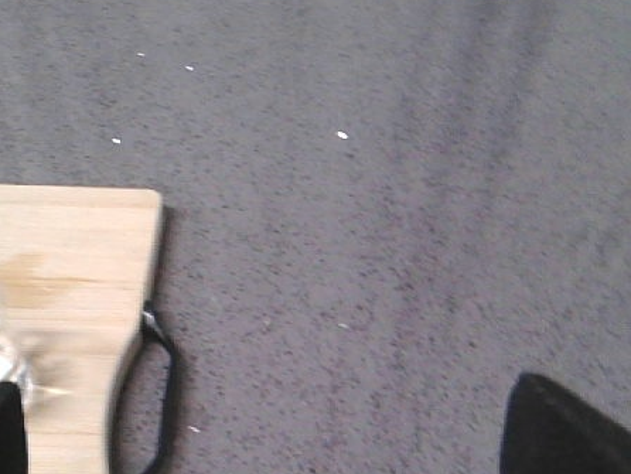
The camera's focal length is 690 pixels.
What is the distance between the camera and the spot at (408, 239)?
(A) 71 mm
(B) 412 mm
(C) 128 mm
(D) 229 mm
B

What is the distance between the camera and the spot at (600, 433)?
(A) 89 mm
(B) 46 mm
A

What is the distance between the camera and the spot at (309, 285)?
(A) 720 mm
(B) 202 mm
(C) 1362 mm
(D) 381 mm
D

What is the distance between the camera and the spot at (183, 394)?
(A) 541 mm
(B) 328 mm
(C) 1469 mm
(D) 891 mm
B

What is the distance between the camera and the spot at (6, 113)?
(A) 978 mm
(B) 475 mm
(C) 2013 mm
B

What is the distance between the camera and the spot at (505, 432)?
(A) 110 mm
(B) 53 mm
A

